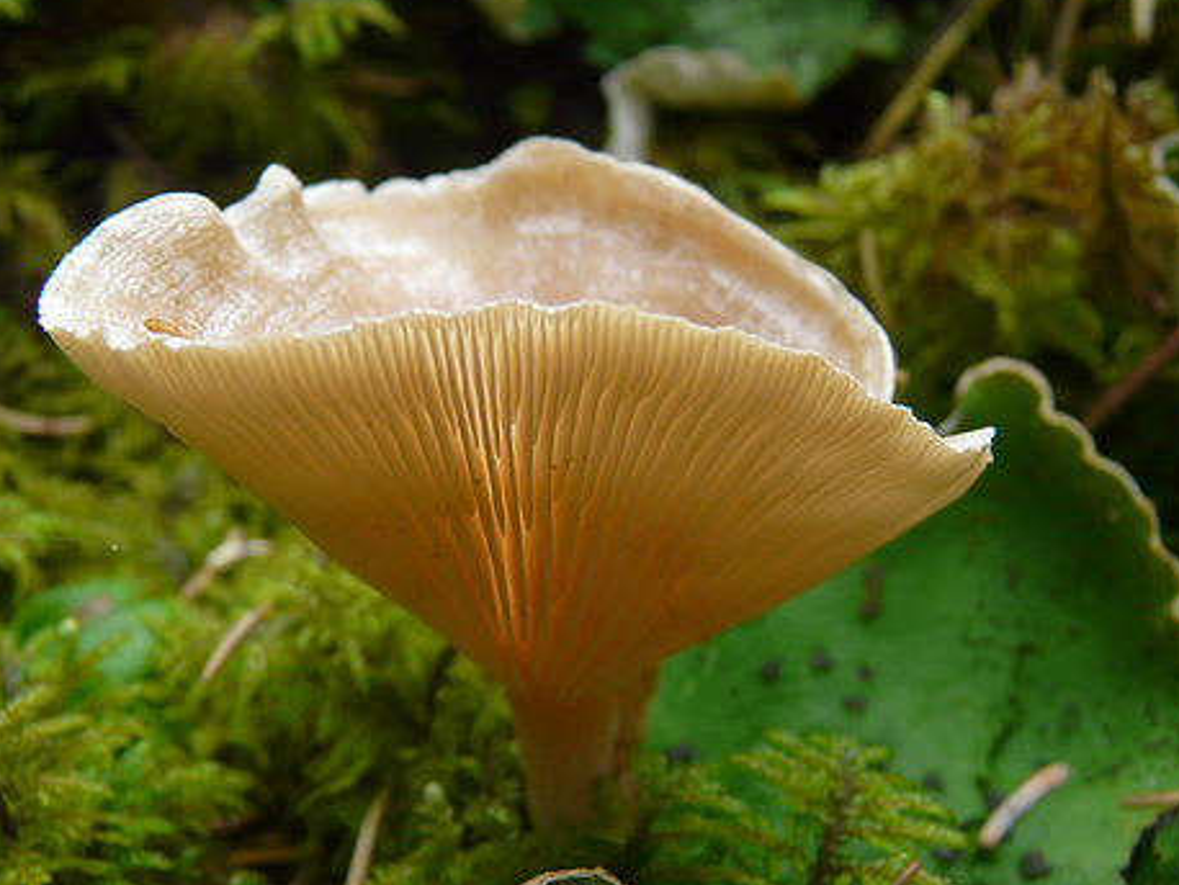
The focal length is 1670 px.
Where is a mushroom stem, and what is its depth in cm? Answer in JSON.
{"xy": [577, 747], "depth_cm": 12.6}
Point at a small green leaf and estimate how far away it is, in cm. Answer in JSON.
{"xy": [104, 626], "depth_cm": 15.3}
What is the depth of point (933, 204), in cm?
17.2
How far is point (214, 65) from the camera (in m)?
0.184
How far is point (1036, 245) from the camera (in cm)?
17.0
